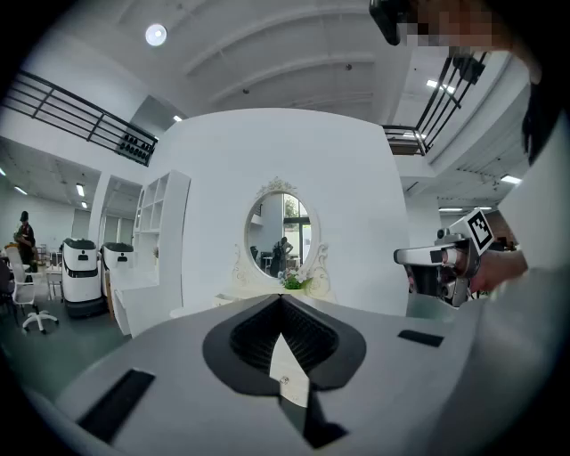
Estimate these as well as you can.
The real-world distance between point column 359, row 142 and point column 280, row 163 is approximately 608 mm.
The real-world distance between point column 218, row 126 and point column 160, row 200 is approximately 1108 mm.
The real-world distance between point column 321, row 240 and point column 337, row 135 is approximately 792 mm.
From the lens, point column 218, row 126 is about 1342 mm away.
